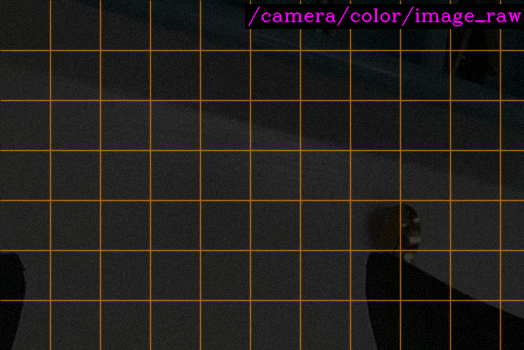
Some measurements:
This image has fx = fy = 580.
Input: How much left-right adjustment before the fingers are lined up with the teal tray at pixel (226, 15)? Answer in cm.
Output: Right 1.3 centimeters.
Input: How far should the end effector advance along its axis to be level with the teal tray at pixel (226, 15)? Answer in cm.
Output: Approximately 17.3 centimeters.
